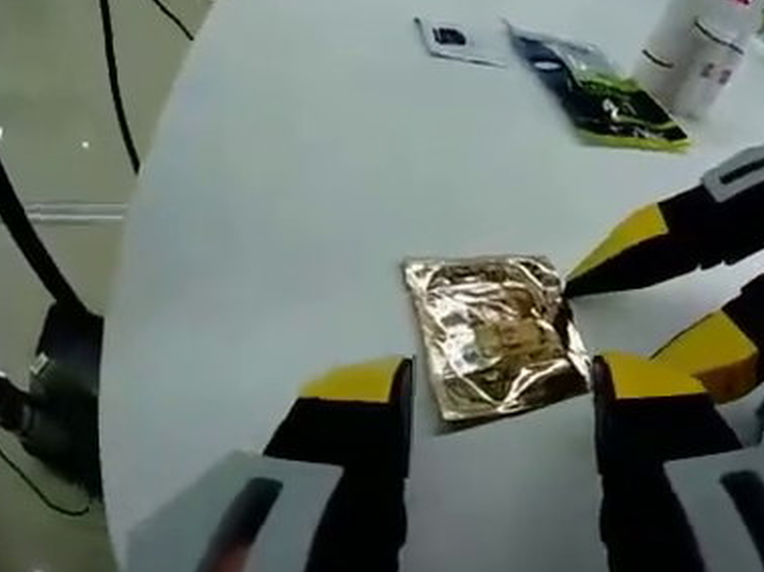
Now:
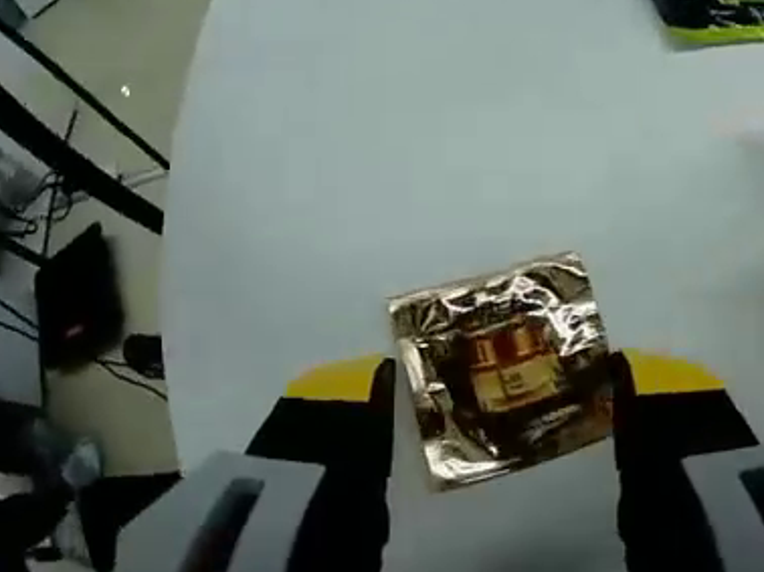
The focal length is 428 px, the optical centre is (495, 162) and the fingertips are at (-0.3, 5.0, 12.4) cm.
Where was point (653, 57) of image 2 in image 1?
[566, 149]
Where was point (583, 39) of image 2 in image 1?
[518, 135]
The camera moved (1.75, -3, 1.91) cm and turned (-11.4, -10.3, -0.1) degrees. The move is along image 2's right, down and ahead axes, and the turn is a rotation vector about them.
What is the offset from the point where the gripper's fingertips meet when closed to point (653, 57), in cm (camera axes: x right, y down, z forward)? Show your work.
In image 1: (566, 149)
Lens distortion: too large to triangulate
Depth by eye ≈ 23.6 cm
Right of the camera ≈ 9.4 cm
Down from the camera ≈ -6.2 cm
From the fingertips = (right, down, depth) − fingertips = (9.4, -6.2, 23.6) − (-0.3, 5.0, 12.4) = (9.7, -11.2, 11.2) cm
Between the fingers? no
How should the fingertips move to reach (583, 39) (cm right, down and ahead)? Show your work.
In image 1: (518, 135)
Lens distortion: too large to triangulate
Depth by eye ≈ 23.4 cm
Right of the camera ≈ 5.0 cm
Down from the camera ≈ -7.1 cm
From the fingertips = (right, down, depth) − fingertips = (5.0, -7.1, 23.4) − (-0.3, 5.0, 12.4) = (5.3, -12.1, 11.0) cm
Between the fingers? no
